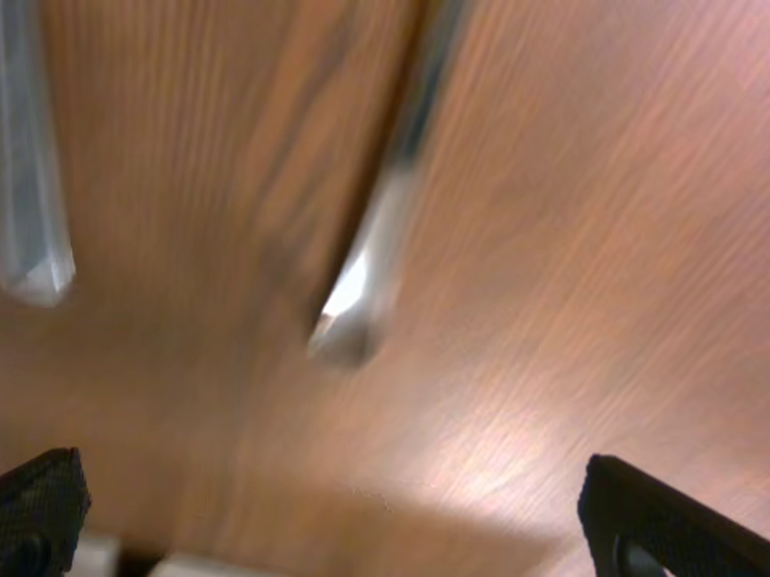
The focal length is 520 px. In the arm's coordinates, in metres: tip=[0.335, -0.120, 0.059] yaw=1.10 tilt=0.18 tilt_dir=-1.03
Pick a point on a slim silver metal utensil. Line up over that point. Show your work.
Slim silver metal utensil: at (360, 302)
Where the gripper would land: (353, 278)
Offset right in the image ≈ 0.002 m
Offset up in the image ≈ -0.009 m
Image right, in the arm's axes = (cos(yaw), sin(yaw)) = (cos(1.10), sin(1.10)) = (0.454, 0.891)
Image up, in the arm's axes = (-sin(yaw), cos(yaw)) = (-0.891, 0.454)
Move = offset right * image right + offset up * image up = 0.002 * (0.454, 0.891) + (-0.009) * (-0.891, 0.454) = (0.009, -0.002) m
Target = tip + move = (0.335, -0.120) + (0.009, -0.002) = (0.344, -0.122) m
Distance to move = sqrt(0.009^2 + (-0.002)^2) = 0.009 m
Lined up before the move (within 0.02 m)? 0.009 < 0.02, so yes
